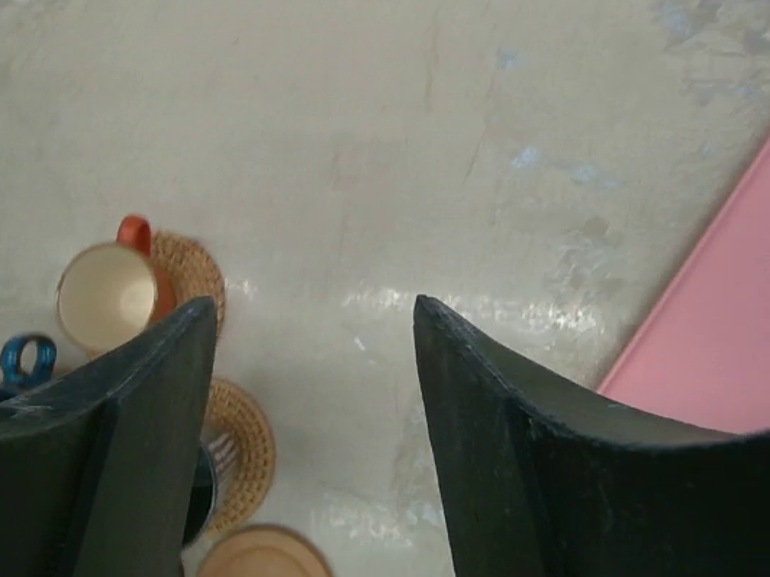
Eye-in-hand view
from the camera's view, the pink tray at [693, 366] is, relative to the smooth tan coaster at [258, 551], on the right.
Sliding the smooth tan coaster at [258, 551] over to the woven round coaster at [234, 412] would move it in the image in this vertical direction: up.
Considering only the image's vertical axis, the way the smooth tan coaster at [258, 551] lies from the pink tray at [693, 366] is down.
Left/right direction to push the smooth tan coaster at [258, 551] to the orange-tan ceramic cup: left.
